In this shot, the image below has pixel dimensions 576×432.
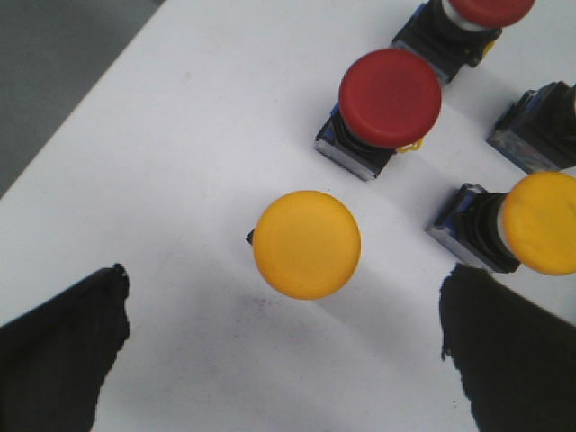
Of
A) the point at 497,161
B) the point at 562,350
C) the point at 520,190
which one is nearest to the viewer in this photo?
the point at 562,350

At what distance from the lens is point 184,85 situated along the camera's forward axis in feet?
0.769

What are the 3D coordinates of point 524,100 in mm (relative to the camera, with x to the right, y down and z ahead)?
(119, -49, 226)

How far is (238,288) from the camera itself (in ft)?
0.734

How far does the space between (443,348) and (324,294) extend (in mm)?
106

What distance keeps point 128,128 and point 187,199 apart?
0.048 meters

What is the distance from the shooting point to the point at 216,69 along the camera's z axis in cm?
23.7

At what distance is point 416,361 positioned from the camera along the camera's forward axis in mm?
226

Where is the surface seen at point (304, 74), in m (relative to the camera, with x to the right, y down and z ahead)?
(0.009, -0.067, 0.240)

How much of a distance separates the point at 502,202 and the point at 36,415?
0.546 feet

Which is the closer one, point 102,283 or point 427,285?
point 102,283

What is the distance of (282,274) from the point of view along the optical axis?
152mm

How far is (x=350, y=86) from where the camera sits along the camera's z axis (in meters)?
0.163

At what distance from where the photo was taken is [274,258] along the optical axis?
15.2 cm

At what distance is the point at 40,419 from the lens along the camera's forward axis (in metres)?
0.078

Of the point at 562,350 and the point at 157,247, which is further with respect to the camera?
the point at 157,247

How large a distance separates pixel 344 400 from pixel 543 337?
0.526ft

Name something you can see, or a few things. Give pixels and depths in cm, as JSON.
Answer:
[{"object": "red button", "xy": [390, 97], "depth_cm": 16.3}, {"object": "yellow button", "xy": [308, 244], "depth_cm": 15.4}]
